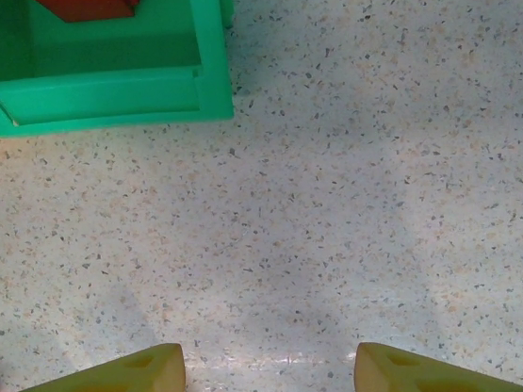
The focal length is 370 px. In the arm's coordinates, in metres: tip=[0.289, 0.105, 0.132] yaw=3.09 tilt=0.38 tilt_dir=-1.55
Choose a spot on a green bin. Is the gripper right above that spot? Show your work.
Green bin: pixel (15, 89)
Spot straight below the gripper: (274, 268)
Error right in the picture: about -0.113 m
Error up in the picture: about 0.091 m
Picture right, in the arm's axes = (cos(yaw), sin(yaw)) = (cos(3.09), sin(3.09)) = (-0.999, 0.052)
Picture up, in the arm's axes = (-sin(yaw), cos(yaw)) = (-0.052, -0.999)
Move = error right * picture right + error up * picture up = -0.113 * (-0.999, 0.052) + 0.091 * (-0.052, -0.999) = (0.108, -0.097) m
Goal = tip + move = (0.289, 0.105) + (0.108, -0.097) = (0.397, 0.008) m
Distance to move = sqrt(0.108^2 + (-0.097)^2) = 0.145 m
Lined up (within 0.02 m)? 0.145 >= 0.02, so no
